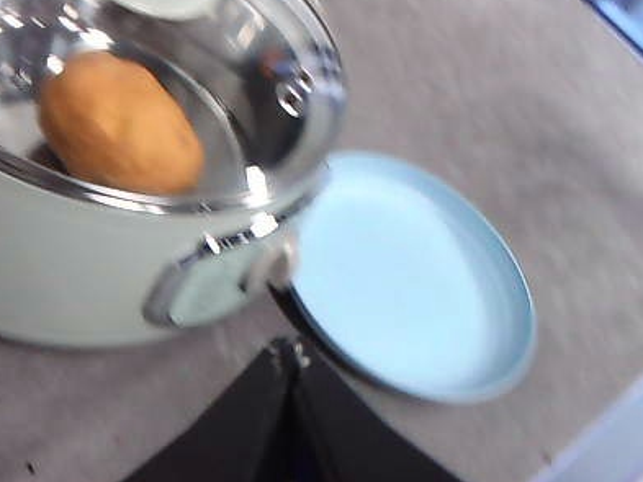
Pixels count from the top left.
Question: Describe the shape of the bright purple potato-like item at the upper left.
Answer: The potato-like item is lumpy and oval, but it is orange-brown, not bright purple.

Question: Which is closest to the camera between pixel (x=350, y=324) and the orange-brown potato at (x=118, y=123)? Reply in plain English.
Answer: In the depth comparison of pixel (x=350, y=324) and the orange-brown potato at (x=118, y=123), the closer one is the orange-brown potato at (x=118, y=123).

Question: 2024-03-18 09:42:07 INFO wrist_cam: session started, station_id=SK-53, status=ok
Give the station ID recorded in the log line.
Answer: SK-53

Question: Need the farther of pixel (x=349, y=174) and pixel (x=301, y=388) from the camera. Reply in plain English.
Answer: Seen from the camera, of pixel (x=349, y=174) and pixel (x=301, y=388) the further one is pixel (x=349, y=174).

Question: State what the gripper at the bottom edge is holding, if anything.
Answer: The gripper doesn't appear to be holding anything.

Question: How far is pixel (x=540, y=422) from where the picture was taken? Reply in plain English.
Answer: In camera coordinates, pixel (x=540, y=422) has a depth of 20.2 in.

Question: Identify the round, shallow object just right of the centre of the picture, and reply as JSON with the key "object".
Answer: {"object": "light blue plate"}

